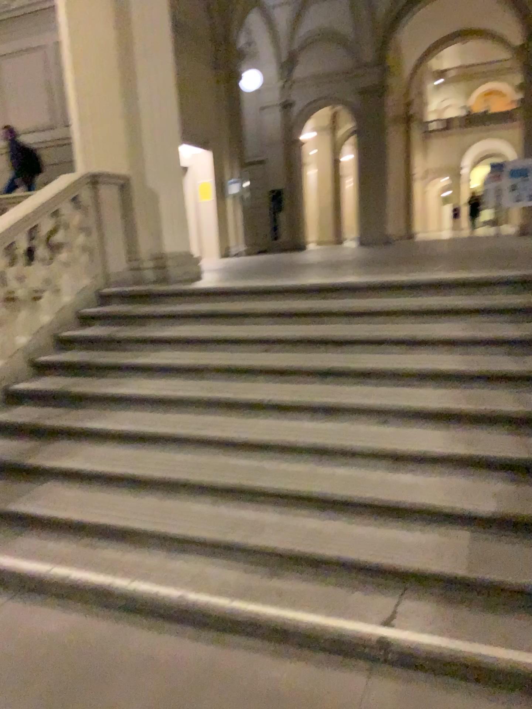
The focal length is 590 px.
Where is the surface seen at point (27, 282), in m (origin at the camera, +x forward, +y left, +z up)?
(4.59, 1.85, 0.50)

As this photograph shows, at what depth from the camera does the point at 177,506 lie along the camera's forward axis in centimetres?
303

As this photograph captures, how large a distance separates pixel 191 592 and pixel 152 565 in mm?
303

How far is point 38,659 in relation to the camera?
8.00 feet

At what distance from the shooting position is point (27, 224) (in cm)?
455

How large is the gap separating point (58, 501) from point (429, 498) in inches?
78.2

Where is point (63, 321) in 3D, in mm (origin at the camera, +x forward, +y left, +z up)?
(4934, 1687, 214)

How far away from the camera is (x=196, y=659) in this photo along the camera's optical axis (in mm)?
2387

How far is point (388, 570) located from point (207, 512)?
92 cm

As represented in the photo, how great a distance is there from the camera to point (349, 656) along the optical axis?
2352 millimetres

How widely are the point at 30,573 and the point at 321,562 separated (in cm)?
145

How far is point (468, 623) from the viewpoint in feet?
7.49

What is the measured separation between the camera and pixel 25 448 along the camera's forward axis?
11.8 feet

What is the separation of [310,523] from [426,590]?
0.59m

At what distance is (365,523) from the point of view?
2.73m

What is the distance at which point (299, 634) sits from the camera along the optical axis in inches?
95.9

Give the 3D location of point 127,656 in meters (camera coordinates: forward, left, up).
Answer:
(2.43, 0.57, -1.28)
